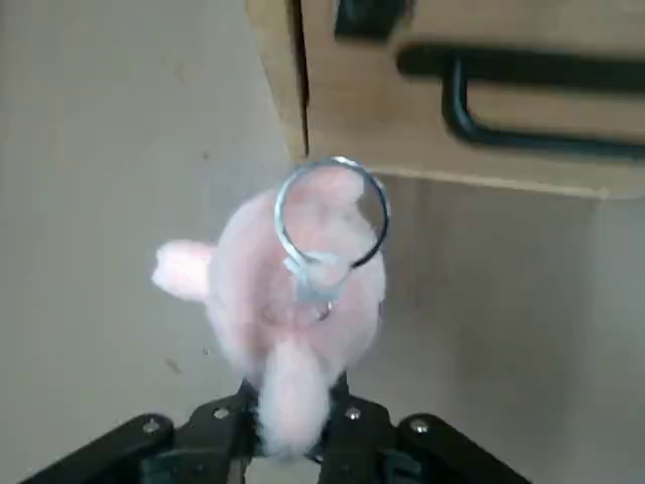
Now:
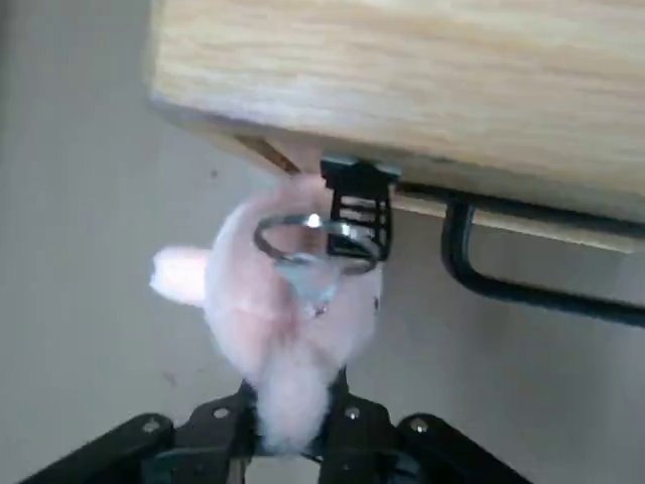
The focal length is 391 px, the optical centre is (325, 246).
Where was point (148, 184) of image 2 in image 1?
[141, 170]
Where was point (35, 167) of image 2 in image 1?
[25, 164]
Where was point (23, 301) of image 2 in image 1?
[16, 300]
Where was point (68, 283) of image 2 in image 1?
[62, 277]
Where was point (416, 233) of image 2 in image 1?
[405, 196]
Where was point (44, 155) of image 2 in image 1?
[35, 151]
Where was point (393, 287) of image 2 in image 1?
[388, 251]
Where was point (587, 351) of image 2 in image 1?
[577, 295]
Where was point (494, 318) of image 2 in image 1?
[487, 271]
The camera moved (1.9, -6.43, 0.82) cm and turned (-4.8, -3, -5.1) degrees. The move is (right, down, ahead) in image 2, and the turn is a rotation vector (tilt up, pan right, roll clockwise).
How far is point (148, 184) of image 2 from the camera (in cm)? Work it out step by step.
Match in image 1: (141, 170)
Lens distortion: small
With the camera's turn undone = (141, 170) rotated by (4.8, 3, 5.1) degrees = (171, 122)
Shift in y = 122 − 184 = -62 px
Pixels from centre = 122 − 246 = -124 px
Depth = (focal length × move down − pixels from centre × move ahead) / shift = (391 × (-6.43) − (-124) × 0.82) / (-62) = (-2514.13 − (-101.68)) / (-62) = -2412.45 / (-62) = 38.9 cm
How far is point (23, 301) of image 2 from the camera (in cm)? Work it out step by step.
Match in image 1: (16, 300)
Lens distortion: small
With the camera's turn undone = (16, 300) rotated by (4.8, 3, 5.1) degrees = (47, 240)
Shift in y = 240 − 301 = -61 px
Pixels from centre = 240 − 246 = -6 px
Depth = (focal length × move down − pixels from centre × move ahead) / shift = (391 × (-6.43) − (-6) × 0.82) / (-61) = (-2514.13 − (-4.92)) / (-61) = -2509.21 / (-61) = 41.1 cm
